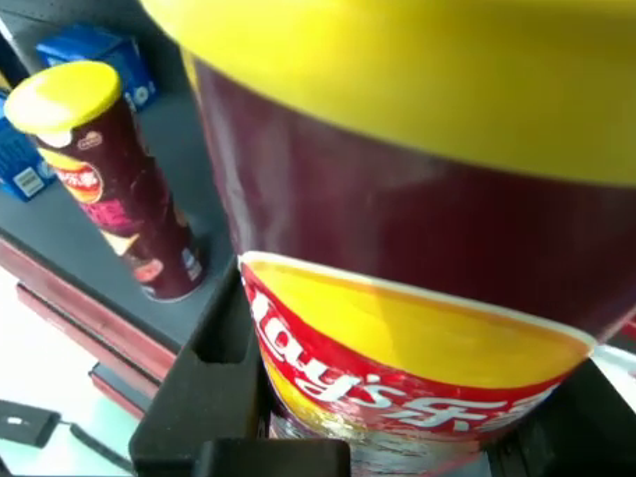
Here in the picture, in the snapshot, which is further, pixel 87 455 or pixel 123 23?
pixel 87 455

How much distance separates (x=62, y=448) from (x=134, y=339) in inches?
44.44

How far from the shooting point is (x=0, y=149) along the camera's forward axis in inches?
20.43

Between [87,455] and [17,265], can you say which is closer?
[17,265]

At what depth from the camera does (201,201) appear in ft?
1.804

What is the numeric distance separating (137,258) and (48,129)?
134mm

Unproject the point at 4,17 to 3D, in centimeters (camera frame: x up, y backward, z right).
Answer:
(38.4, -80.6, -54.2)

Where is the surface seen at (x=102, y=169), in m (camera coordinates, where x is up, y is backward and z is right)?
(0.044, -0.297, -0.138)

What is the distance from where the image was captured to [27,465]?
4.135 ft

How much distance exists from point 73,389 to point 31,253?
3.301 feet

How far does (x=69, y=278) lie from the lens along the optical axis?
49.6 cm

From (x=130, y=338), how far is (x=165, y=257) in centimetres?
10.8

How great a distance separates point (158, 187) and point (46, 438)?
4.277 ft

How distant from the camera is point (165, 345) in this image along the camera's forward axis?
42.1 cm

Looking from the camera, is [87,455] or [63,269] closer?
[63,269]

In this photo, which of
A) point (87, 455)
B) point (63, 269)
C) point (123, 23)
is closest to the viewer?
point (63, 269)

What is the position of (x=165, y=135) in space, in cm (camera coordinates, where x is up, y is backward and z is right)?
(14.2, -63.7, -21.0)

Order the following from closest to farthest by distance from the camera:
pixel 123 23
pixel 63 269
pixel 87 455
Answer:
pixel 63 269
pixel 123 23
pixel 87 455

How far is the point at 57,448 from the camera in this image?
129.7 cm

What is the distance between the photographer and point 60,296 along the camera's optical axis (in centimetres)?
48.7

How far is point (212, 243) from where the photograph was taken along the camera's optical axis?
497 mm

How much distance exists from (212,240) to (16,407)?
3.993ft

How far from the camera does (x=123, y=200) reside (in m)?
0.320
